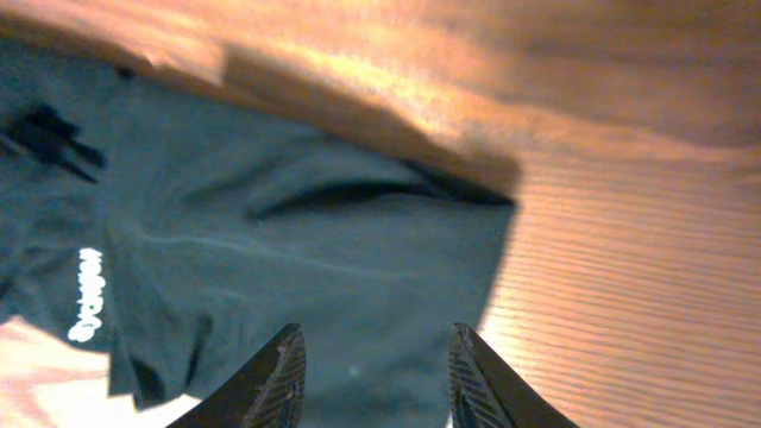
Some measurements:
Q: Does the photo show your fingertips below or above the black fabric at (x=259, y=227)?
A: below
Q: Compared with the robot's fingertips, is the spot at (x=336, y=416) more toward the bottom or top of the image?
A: bottom
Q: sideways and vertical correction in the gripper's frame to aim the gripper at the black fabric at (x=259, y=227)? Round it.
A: 7 cm to the left, 3 cm down
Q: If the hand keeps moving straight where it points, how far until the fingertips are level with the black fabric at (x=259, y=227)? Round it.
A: 13 cm
